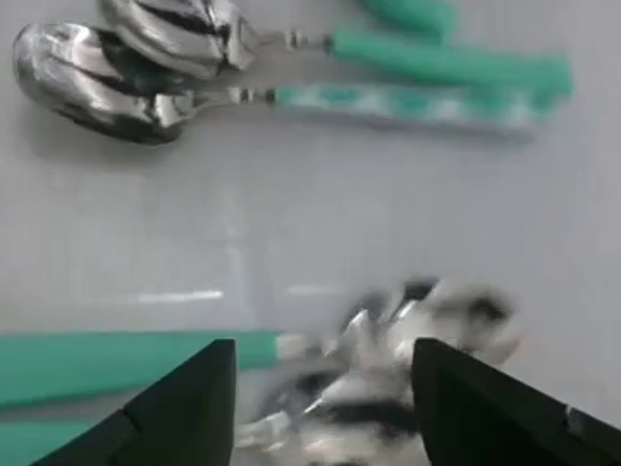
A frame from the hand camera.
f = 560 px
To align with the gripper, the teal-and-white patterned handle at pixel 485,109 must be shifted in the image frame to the left.
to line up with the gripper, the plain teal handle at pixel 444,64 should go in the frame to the left.
